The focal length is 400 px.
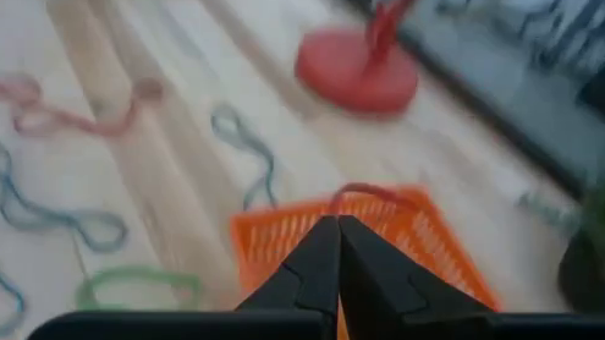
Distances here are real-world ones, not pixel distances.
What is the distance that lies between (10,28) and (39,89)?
0.10 m

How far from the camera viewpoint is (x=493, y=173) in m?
0.43

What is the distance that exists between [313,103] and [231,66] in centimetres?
10.0

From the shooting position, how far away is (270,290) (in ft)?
0.21

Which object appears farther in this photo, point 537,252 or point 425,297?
point 537,252

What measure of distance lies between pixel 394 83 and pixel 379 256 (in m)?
0.39

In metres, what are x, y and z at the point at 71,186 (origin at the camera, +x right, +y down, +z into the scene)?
(-0.174, 0.012, 0.297)

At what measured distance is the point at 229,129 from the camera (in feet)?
1.23

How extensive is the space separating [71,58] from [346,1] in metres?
0.40

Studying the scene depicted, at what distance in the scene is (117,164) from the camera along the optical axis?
32.0cm

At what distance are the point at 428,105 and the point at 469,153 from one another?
7.9cm

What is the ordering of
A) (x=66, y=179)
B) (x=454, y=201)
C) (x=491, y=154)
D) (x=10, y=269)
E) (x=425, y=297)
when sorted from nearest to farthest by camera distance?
(x=425, y=297)
(x=10, y=269)
(x=66, y=179)
(x=454, y=201)
(x=491, y=154)

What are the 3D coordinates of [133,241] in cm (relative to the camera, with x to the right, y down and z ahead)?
(-11.9, 5.0, 28.1)

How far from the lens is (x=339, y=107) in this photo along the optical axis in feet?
1.42

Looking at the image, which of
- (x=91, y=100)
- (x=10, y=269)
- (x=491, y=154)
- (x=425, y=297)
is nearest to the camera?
(x=425, y=297)

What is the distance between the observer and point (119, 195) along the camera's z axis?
30.2 cm

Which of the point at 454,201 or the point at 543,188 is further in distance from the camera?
the point at 543,188

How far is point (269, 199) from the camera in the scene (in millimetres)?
333

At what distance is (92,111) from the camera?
34.9 centimetres

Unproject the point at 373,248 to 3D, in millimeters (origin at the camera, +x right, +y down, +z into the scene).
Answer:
(15, 17, 85)

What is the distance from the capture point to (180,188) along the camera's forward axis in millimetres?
319

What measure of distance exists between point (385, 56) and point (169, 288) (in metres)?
0.35

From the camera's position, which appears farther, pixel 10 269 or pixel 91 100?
pixel 91 100
